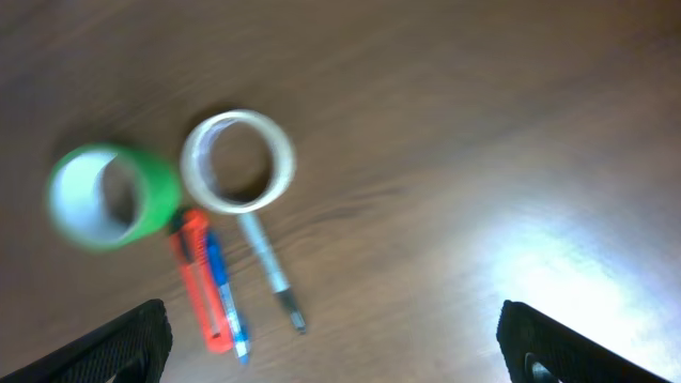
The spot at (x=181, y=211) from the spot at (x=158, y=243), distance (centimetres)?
roughly 4 cm

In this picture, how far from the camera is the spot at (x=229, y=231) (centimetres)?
roughly 34 cm

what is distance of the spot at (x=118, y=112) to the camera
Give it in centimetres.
roughly 33 cm

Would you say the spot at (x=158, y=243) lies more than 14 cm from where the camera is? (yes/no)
yes

